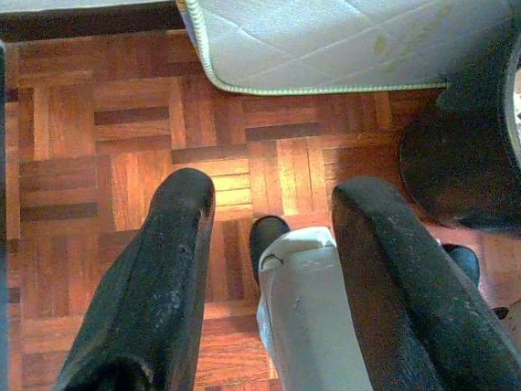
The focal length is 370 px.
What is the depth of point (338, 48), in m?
0.44
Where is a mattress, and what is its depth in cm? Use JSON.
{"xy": [282, 23], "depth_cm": 37.5}
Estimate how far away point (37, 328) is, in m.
0.59
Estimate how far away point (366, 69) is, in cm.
53.2
